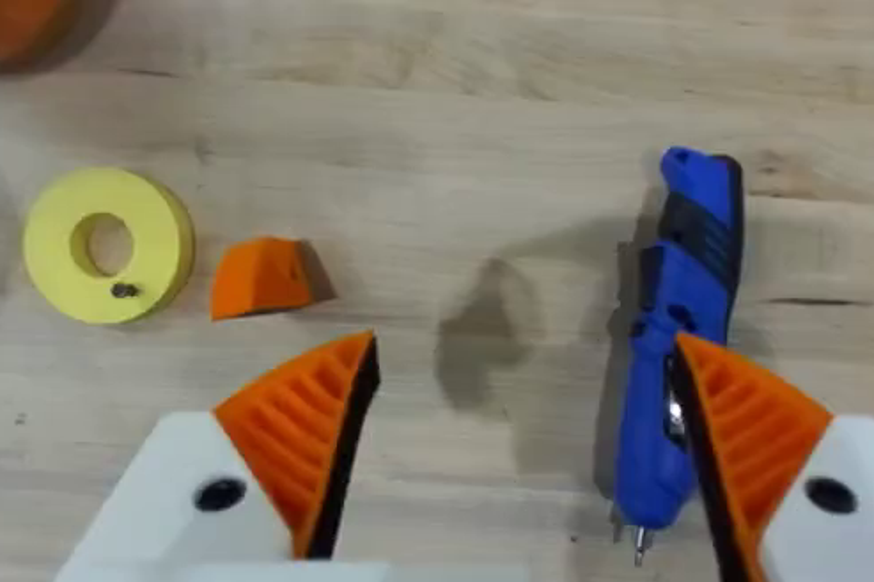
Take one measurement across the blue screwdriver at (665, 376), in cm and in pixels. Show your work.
True size: about 20.5 cm
Endpoints: (634, 529), (712, 156)
Size in pixels = sqrt((712 - 634)^2 + (529 - 156)^2) = 381 px
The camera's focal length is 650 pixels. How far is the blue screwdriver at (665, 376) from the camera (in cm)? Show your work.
Distance from the camera = focal length * true size / size in pixels = 650 * 20.5 / 381 = 35.0 cm
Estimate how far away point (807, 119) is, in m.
0.376
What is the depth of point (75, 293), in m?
0.369
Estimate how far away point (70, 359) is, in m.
0.385
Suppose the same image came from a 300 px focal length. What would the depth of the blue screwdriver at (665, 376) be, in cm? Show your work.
Distance from the camera = focal length * true size / size in pixels = 300 * 20.5 / 381 = 16.1 cm
